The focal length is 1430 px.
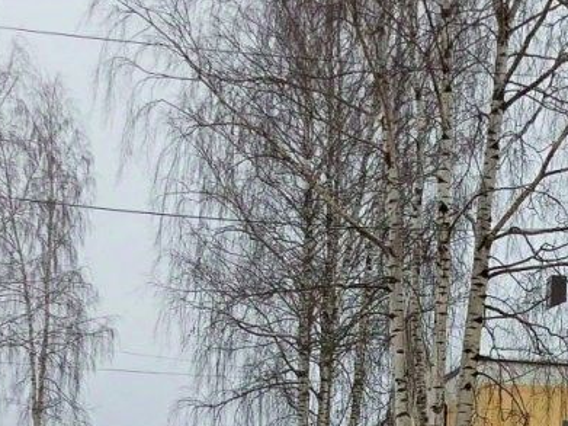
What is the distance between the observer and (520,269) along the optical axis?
19777 mm

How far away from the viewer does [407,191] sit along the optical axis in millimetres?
23124

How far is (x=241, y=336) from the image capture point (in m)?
31.5

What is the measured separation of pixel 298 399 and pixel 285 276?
5513 mm

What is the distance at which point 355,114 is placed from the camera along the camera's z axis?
24444 millimetres

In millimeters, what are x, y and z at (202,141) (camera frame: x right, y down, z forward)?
(-1386, -1222, 25284)

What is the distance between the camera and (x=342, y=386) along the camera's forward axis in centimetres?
3140

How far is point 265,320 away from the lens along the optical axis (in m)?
31.3

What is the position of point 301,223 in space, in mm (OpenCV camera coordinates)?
(359, 205, 28392)

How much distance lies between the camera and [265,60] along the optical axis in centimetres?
2291

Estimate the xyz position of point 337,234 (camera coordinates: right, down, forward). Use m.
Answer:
(1.04, 0.42, 27.50)

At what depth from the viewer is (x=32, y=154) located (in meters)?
34.5

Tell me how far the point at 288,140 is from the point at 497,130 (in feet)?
17.4

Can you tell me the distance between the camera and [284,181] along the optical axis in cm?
2803

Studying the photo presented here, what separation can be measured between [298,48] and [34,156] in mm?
14146

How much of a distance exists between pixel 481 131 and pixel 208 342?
37.0 ft

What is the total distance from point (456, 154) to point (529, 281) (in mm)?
2399
